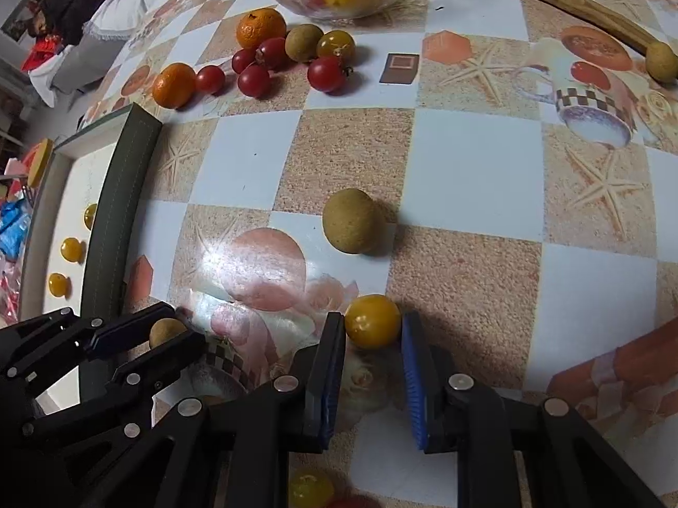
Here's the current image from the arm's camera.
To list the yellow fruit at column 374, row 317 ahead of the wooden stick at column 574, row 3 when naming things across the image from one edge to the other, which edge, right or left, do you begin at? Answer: left
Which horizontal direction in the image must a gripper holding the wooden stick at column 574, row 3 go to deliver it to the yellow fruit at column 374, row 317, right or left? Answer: left
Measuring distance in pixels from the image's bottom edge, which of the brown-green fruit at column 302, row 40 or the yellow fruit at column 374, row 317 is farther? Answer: the brown-green fruit
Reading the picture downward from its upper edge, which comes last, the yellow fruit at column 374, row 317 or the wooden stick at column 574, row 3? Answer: the yellow fruit
